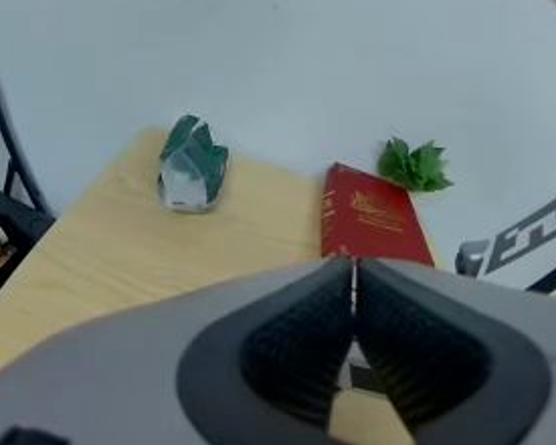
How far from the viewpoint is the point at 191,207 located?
44.7 cm

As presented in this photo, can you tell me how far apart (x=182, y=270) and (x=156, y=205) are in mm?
113

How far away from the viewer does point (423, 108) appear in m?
0.543

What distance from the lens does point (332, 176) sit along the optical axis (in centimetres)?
59.3

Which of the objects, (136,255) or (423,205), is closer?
(136,255)

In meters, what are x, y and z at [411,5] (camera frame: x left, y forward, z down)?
(-0.231, 0.412, -0.381)

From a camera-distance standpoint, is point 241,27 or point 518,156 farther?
point 518,156

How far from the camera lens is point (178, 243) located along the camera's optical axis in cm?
42.2

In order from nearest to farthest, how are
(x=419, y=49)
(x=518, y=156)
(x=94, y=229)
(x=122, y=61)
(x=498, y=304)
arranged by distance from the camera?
(x=498, y=304) → (x=94, y=229) → (x=419, y=49) → (x=122, y=61) → (x=518, y=156)

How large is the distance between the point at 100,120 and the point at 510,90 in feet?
2.954

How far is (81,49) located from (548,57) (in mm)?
1014

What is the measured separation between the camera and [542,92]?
49.4 cm

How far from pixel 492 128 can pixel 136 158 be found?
2.399 feet

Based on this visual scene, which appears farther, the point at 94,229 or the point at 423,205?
the point at 423,205

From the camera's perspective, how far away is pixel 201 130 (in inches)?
20.36

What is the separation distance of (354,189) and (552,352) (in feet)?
1.784

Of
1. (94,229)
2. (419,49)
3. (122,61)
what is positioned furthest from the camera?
(122,61)

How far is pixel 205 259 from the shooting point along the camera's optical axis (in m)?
0.417

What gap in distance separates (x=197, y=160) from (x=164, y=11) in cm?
29.6

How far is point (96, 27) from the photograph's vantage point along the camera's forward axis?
1.591ft

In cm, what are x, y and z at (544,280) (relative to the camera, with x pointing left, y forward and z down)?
(-10.9, 10.5, 3.4)

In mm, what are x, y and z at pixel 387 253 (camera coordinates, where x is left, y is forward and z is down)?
(-161, 459, 53)

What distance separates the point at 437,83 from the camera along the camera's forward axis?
1.664ft
